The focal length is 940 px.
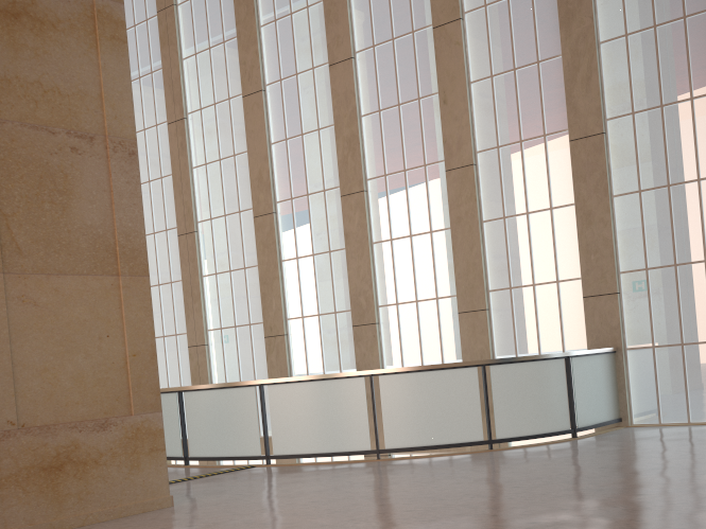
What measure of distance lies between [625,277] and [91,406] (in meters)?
12.5

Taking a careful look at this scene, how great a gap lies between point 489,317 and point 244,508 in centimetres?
1114

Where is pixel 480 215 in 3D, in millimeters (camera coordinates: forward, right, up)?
(23067, 3061, 1148)

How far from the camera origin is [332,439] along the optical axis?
60.0 ft

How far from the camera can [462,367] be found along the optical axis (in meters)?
18.1

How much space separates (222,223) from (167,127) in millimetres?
3947

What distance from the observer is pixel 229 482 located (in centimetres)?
1636

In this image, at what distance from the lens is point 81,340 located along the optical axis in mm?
13127

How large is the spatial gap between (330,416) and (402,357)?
6.28 metres

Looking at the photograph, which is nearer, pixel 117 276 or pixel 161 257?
pixel 117 276

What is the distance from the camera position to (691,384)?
19.8m

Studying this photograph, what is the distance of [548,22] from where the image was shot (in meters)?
22.2

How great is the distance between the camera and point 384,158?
24901 millimetres

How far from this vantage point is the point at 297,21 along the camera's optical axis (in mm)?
26899

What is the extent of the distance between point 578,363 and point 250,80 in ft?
44.4

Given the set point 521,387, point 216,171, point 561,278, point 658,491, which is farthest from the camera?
point 216,171

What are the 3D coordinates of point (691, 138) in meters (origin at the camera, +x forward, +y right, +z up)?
(20.11, 6.98, 2.56)

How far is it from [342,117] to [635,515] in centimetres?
1733

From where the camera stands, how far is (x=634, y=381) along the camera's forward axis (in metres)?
20.6

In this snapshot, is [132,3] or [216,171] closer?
[216,171]

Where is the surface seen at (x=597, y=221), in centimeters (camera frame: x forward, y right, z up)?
(2112, 536, 93)

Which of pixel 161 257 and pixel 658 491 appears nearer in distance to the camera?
pixel 658 491

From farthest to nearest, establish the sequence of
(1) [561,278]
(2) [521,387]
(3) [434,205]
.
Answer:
(3) [434,205] → (1) [561,278] → (2) [521,387]
